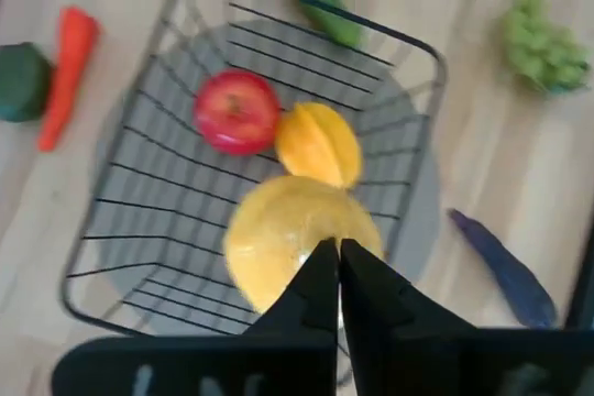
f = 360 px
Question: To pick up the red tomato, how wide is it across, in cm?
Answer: approximately 7.6 centimeters

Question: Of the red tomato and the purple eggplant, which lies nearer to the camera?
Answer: the red tomato

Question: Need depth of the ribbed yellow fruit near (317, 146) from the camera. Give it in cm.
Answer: approximately 33.4 centimeters

